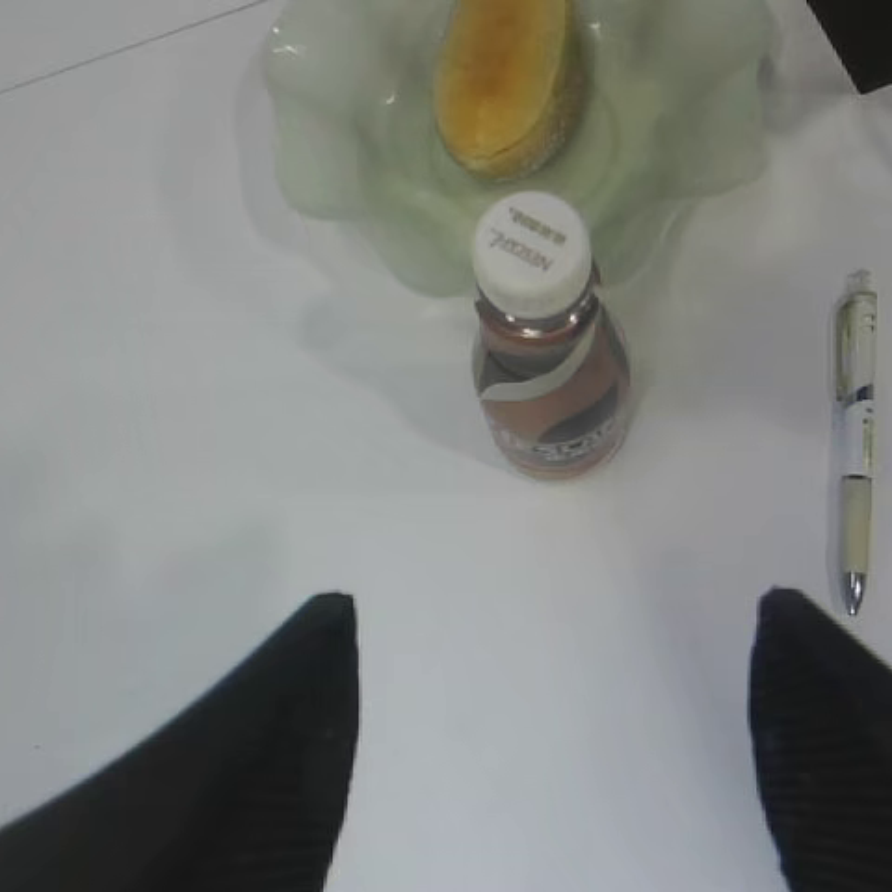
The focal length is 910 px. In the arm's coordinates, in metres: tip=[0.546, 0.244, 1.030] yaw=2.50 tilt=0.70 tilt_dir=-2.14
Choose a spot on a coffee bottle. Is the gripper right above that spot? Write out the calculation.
Coffee bottle: at (549, 354)
Spot straight below the gripper: (581, 704)
Error right in the picture ≈ -0.008 m
Error up in the picture ≈ 0.098 m
Picture right, in the arm's axes = (cos(yaw), sin(yaw)) = (cos(2.50), sin(2.50)) = (-0.801, 0.598)
Picture up, in the arm's axes = (-sin(yaw), cos(yaw)) = (-0.598, -0.801)
Move = error right × picture right + error up × picture up = -0.008 × (-0.801, 0.598) + 0.098 × (-0.598, -0.801) = (-0.052, -0.083) m
New position = tip + move = (0.546, 0.244) + (-0.052, -0.083) = (0.494, 0.161) m
Distance to move = √((-0.052)² + (-0.083)²) = 0.098 m
Lined up (within 0.02 m)? 0.098 ≥ 0.02, so no
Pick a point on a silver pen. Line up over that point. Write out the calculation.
Silver pen: at (859, 311)
Spot straight below the gripper: (581, 704)
Error right in the picture ≈ 0.121 m
Error up in the picture ≈ 0.164 m
Picture right, in the arm's axes = (cos(yaw), sin(yaw)) = (cos(2.50), sin(2.50)) = (-0.801, 0.598)
Picture up, in the arm's axes = (-sin(yaw), cos(yaw)) = (-0.598, -0.801)
Move = error right × picture right + error up × picture up = 0.121 × (-0.801, 0.598) + 0.164 × (-0.598, -0.801) = (-0.195, -0.059) m
New position = tip + move = (0.546, 0.244) + (-0.195, -0.059) = (0.351, 0.185) m
Distance to move = √((-0.195)² + (-0.059)²) = 0.204 m
Lined up already (within 0.02 m)? 0.204 ≥ 0.02, so no
